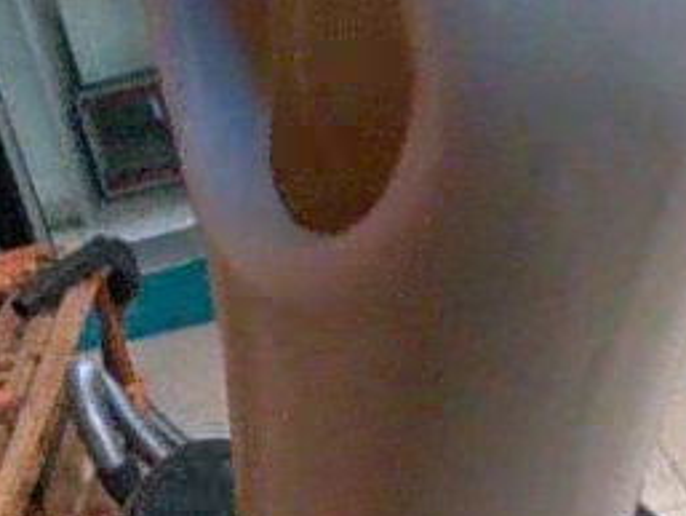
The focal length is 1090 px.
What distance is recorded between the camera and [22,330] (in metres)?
1.17

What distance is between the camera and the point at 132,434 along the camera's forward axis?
1.24 m

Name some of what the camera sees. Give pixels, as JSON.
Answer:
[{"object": "close pale broom handle", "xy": [460, 356]}]

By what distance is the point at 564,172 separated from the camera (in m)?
0.06

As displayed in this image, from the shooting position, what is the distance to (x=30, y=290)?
3.896ft

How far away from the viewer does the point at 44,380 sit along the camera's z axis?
1.04 m
